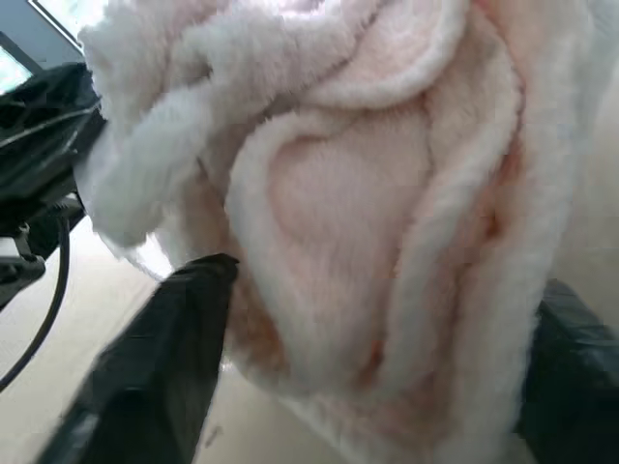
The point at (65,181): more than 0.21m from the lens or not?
no
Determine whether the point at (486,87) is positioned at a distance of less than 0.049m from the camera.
no
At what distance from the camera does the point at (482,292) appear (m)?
Estimated at 0.065m.
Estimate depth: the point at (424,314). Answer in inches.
Looks like 2.7in.
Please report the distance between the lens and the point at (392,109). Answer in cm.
It's 8.1cm away.
